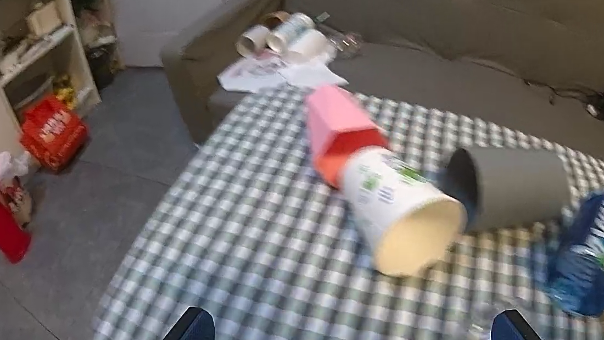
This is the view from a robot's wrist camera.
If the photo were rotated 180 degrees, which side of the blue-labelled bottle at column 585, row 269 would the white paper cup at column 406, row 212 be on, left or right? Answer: right
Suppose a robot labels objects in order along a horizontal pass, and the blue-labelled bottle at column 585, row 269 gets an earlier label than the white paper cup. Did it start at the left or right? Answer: right
